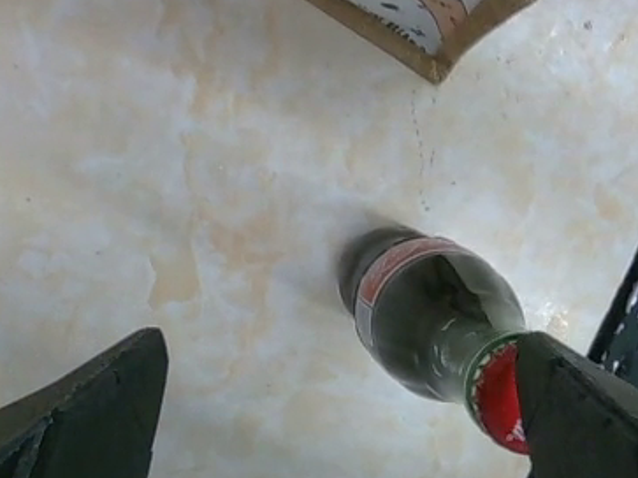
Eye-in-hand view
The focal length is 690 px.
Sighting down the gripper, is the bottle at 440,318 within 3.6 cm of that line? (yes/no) no
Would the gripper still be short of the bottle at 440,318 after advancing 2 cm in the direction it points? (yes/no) yes
